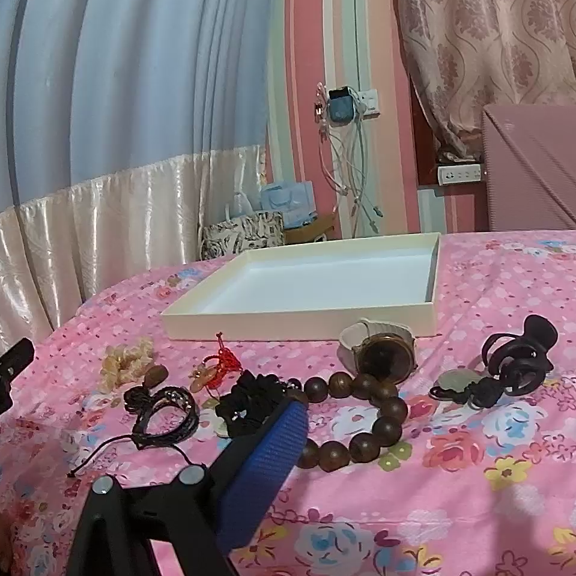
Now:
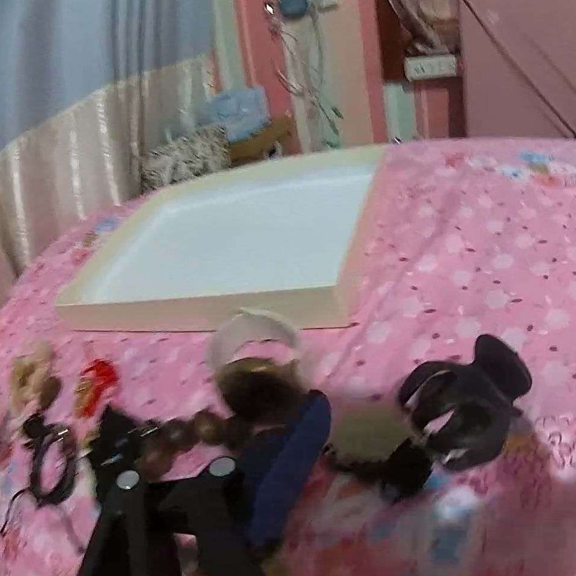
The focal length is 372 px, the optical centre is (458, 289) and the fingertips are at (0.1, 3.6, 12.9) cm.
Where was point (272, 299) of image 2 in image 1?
[387, 311]
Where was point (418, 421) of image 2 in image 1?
[491, 366]
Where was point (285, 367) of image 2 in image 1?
[407, 341]
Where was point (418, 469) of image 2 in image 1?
[495, 389]
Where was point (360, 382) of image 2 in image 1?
[450, 358]
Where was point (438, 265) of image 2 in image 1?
[491, 303]
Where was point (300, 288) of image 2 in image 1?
[406, 305]
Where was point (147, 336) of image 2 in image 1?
[262, 343]
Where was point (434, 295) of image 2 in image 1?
[491, 319]
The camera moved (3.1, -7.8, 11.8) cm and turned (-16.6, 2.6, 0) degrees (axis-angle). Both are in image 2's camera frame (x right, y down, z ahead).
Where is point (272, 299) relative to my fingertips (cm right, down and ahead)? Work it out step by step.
Match in image 1: (387, 311)
Lens distortion: noticeable, but triangulation still works here
With the camera's turn undone = (387, 311) rotated by (16.6, -2.6, 0) degrees = (367, 201)
Disparity in y = 201 - 299 = -98 px
Pixels from centre = 201 - 289 = -88 px
Depth = (focal length * move down - pixels from centre * move ahead) / disparity = (372 * (-7.8) - (-88) * 11.8) / (-98) = (-2901.6 - (-1038.4)) / (-98) = -1863.2 / (-98) = 19.0 cm
Right of the camera ~ -10.4 cm
Down from the camera ~ 0.6 cm
From the fingertips = (right, down, depth) - fingertips = (-10.4, 0.6, 19.0) - (0.1, 3.6, 12.9) = (-10.5, -3.0, 6.1) cm
Between the fingers? no
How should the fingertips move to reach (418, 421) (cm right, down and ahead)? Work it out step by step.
Match in image 1: (491, 366)
Lens distortion: small
With the camera's turn undone = (491, 366) rotated by (16.6, -2.6, 0) degrees = (474, 257)
Disparity in y = 257 - 421 = -164 px
Pixels from centre = 257 - 289 = -32 px
Depth = (focal length * move down - pixels from centre * move ahead) / disparity = (372 * (-7.8) - (-32) * 11.8) / (-164) = (-2901.6 - (-377.6)) / (-164) = -2524 / (-164) = 15.4 cm
Right of the camera ~ -1.7 cm
Down from the camera ~ 5.8 cm
From the fingertips = (right, down, depth) - fingertips = (-1.7, 5.8, 15.4) - (0.1, 3.6, 12.9) = (-1.8, 2.2, 2.5) cm
Between the fingers? no
